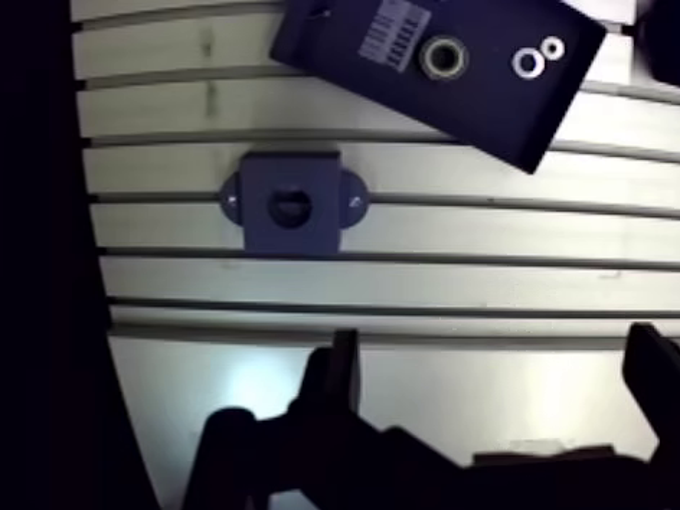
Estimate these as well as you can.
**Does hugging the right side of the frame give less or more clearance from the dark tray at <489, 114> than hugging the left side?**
less

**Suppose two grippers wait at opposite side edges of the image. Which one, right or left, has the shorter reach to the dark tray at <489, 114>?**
right

